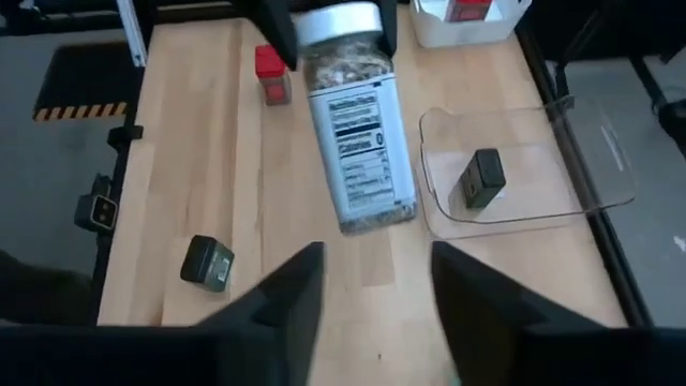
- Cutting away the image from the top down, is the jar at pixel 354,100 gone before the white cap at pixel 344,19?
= no
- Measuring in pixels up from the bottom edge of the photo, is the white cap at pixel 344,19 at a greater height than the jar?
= yes
